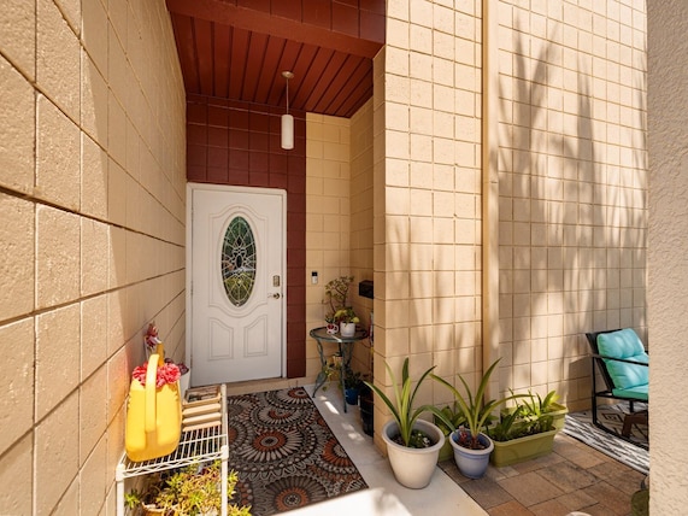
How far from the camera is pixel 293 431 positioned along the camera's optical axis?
7.76ft

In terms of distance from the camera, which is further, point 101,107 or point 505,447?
point 505,447

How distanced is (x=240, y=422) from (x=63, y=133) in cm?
240

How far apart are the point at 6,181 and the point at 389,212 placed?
176 cm

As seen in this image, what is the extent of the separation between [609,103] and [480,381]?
263cm

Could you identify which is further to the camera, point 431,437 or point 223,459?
point 431,437

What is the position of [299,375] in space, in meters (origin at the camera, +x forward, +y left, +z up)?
(3.21, 0.45, -1.18)

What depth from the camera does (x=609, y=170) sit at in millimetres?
2771

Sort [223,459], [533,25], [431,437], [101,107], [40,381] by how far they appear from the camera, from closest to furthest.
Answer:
[40,381], [101,107], [223,459], [431,437], [533,25]

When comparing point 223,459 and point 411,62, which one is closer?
point 223,459

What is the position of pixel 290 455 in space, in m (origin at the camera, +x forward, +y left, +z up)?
(2.08, 0.34, -1.28)

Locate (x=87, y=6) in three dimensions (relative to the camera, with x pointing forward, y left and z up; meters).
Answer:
(0.74, 0.59, 0.58)

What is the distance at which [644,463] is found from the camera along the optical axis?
6.49ft

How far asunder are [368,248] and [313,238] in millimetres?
610

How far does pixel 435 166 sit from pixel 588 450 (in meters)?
2.15

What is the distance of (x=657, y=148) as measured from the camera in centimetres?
63

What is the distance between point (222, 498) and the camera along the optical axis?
1113mm

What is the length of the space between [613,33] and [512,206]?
6.30 feet

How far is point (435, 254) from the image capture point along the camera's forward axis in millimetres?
2136

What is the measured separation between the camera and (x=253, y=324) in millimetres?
3136

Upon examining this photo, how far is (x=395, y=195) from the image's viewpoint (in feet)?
6.69

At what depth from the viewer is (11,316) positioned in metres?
0.48

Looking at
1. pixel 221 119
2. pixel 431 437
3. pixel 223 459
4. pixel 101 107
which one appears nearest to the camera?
pixel 101 107
